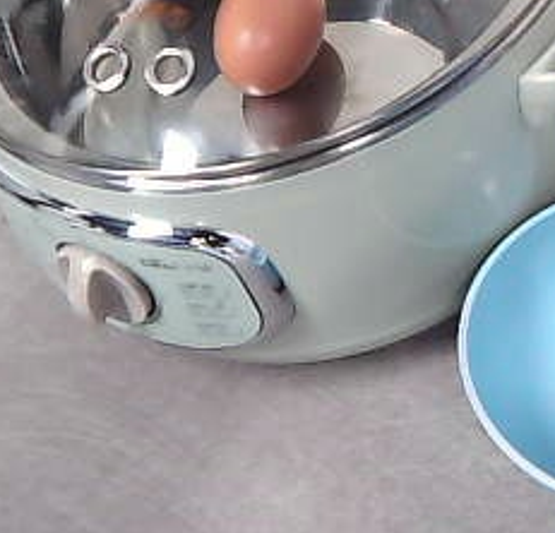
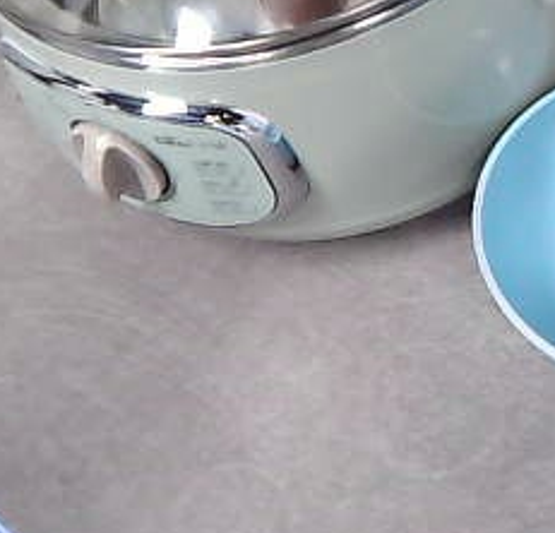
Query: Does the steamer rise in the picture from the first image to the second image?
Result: yes
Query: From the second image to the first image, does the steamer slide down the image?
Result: yes
